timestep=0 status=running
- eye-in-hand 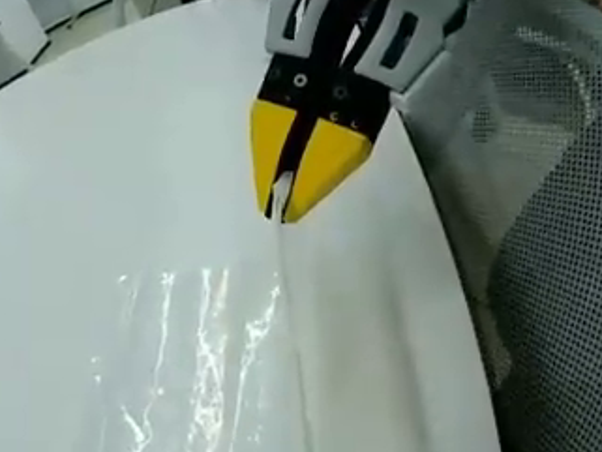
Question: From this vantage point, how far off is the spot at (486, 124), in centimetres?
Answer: Approx. 26.0 centimeters.

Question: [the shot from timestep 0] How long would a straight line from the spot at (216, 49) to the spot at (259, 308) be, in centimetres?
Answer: Approx. 39.8 centimeters.

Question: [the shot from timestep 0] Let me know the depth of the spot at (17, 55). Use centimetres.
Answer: Approx. 282.1 centimeters.

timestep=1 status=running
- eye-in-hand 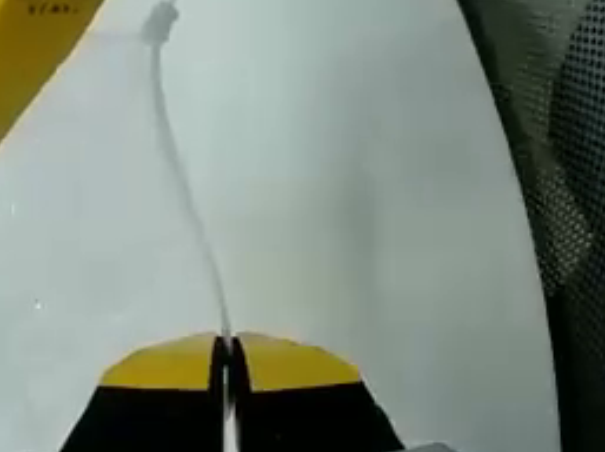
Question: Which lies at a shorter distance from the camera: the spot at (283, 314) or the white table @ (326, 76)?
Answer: The spot at (283, 314).

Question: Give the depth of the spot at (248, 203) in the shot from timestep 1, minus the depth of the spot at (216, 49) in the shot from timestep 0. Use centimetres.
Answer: -30.8 centimeters.

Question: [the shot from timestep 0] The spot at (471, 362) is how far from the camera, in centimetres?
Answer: Approx. 20.6 centimeters.

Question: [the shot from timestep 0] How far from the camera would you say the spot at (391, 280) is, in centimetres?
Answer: Approx. 24.9 centimeters.

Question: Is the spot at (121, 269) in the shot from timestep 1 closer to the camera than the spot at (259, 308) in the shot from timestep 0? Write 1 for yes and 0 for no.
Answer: 1

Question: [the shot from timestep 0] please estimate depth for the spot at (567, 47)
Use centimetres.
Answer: Approx. 18.7 centimeters.

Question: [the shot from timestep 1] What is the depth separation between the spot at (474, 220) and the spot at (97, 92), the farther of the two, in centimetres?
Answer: Approx. 6.2 centimeters.

